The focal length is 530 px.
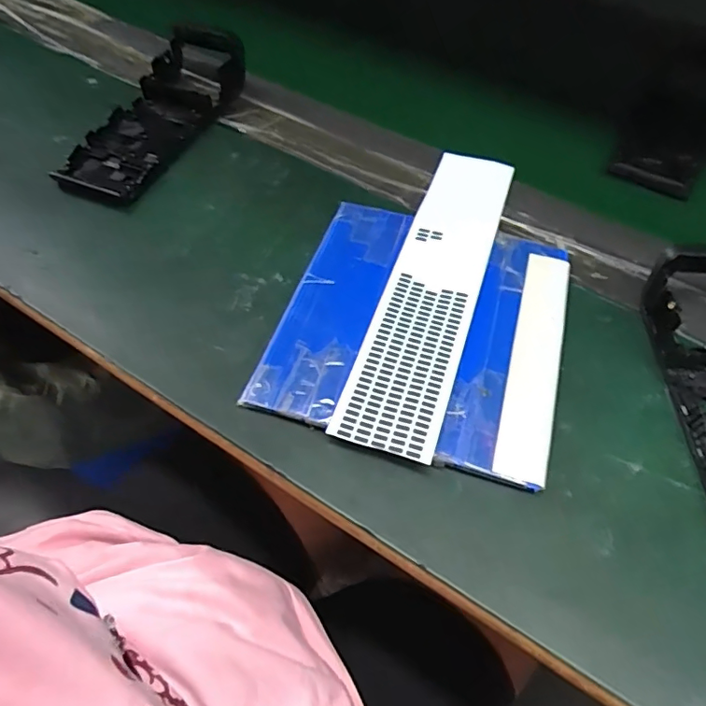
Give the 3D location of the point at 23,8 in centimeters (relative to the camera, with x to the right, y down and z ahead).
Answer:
(-37.9, -39.6, 61.3)

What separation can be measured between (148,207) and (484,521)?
13.87 inches

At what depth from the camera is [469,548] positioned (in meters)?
0.307

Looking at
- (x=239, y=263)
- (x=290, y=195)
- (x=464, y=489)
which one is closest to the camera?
(x=464, y=489)

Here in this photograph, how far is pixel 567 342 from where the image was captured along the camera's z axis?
377 mm

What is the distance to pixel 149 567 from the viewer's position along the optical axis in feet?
1.175

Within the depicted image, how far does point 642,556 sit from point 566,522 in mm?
43

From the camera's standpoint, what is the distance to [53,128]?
49.8cm

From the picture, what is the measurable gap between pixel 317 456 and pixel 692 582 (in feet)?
0.723

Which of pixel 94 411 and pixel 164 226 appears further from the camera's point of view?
pixel 94 411

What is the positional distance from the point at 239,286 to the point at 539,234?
0.248m

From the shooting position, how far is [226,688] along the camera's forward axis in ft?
1.027

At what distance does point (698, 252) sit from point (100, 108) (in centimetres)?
52.9

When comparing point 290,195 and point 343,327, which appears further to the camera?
point 290,195

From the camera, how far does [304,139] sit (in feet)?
1.640

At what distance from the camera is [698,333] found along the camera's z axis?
39.7cm

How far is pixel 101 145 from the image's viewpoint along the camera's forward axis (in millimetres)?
473

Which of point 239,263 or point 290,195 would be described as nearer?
point 239,263

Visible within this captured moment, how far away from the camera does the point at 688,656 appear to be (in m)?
0.271

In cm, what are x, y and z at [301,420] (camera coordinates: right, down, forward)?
(-3.3, 4.3, 33.7)

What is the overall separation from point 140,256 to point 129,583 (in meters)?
0.235

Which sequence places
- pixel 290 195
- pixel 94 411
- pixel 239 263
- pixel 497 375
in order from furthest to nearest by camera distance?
pixel 94 411 → pixel 290 195 → pixel 239 263 → pixel 497 375

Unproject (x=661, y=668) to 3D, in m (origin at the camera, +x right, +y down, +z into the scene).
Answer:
(0.155, 0.158, 0.267)
